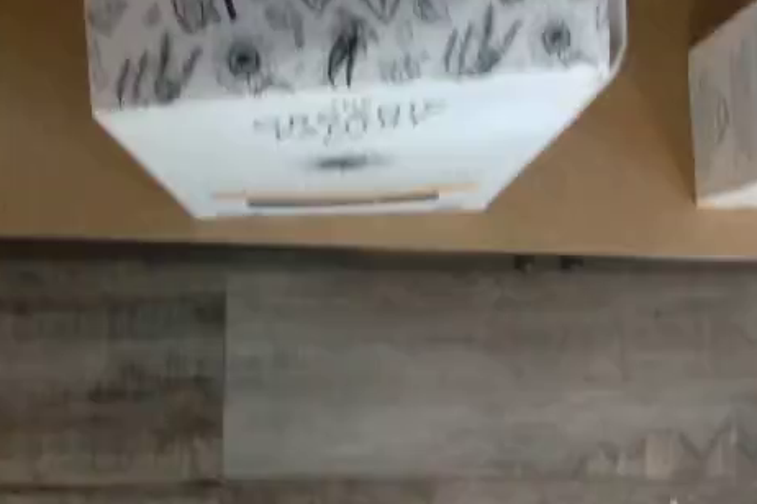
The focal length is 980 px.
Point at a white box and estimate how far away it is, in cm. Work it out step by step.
Pixel: (341, 25)
Edges: (88, 35), (625, 14)
Apparent size = √((625 - 88)² + (35 - 14)²) = 537 px
True size ≈ 12.2 cm
Distance = focal length × true size / apparent size = 980 × 12.2 / 537 = 22.3 cm
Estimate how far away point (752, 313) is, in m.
0.470
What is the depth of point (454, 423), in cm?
46.1
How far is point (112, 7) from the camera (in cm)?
22.4
